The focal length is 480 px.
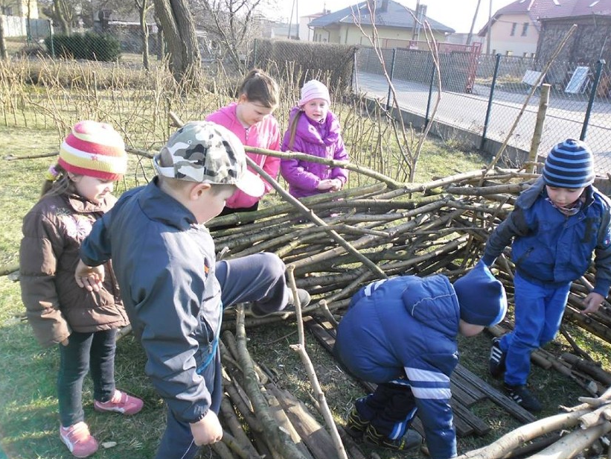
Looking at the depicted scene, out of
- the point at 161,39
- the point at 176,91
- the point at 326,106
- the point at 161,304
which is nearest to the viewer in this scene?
the point at 161,304

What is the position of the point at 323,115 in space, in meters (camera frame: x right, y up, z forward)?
(0.13, 0.80, 3.41)

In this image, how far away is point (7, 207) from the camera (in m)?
5.03

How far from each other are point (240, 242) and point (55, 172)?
1.21 meters

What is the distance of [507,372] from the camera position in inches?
109

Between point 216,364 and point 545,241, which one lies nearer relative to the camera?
point 216,364

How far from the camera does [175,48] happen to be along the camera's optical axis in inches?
512

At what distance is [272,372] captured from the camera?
2650 millimetres

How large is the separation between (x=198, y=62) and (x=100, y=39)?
9704mm

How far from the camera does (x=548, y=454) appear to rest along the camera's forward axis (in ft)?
5.01

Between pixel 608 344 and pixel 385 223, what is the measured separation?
5.63 ft

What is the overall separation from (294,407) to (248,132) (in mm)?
1642

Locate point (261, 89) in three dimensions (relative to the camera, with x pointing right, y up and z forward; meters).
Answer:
(-0.25, 0.80, 2.77)

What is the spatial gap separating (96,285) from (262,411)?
0.84 meters

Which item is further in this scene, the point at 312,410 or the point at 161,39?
the point at 161,39

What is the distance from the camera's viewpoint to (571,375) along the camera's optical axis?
2.92 meters

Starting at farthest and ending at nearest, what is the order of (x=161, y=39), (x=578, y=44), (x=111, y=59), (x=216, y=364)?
(x=578, y=44) → (x=111, y=59) → (x=161, y=39) → (x=216, y=364)

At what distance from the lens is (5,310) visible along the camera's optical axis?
10.3ft

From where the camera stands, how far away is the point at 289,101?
22.4 feet

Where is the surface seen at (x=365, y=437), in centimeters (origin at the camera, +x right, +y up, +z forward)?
(28, -100, 231)

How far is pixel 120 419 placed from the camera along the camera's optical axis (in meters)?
2.36

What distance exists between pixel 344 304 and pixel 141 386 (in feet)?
4.32

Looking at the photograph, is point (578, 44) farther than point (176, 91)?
Yes
